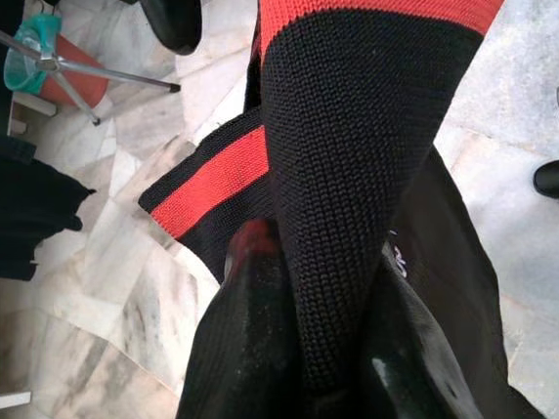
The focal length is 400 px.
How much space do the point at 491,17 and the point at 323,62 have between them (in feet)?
0.141

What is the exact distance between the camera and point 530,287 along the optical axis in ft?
2.195

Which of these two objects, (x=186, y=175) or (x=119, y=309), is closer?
(x=186, y=175)

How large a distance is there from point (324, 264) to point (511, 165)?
31.10 inches

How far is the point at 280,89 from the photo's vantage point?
0.064 m

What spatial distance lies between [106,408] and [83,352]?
18.9cm

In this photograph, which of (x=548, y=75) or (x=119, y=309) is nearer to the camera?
(x=548, y=75)

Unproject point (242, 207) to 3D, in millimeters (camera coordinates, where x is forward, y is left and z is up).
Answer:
(113, 11, 1)

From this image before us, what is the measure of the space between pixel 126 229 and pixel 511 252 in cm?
101.1

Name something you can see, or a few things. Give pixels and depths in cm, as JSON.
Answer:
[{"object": "red-striped collar", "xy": [351, 153], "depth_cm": 5.9}]

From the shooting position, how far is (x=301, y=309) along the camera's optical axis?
0.058 meters

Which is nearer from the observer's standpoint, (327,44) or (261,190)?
(327,44)

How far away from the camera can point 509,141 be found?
0.730m

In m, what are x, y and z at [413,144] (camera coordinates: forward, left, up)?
(0.064, -0.022, 0.011)

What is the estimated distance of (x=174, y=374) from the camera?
1005mm

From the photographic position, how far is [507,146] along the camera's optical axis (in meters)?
0.730

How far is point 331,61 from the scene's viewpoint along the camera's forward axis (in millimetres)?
62

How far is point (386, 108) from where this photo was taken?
6.2 cm
